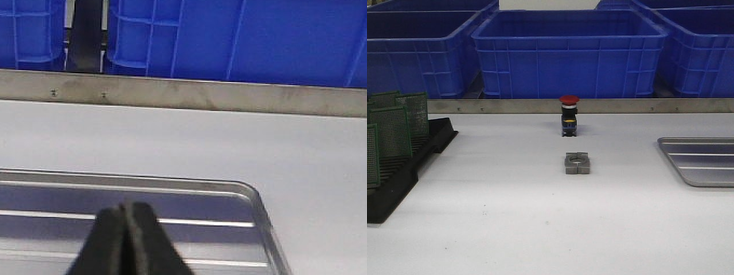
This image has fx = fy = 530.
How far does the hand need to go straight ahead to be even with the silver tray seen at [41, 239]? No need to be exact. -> 233 mm.
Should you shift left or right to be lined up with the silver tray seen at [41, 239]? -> Left.
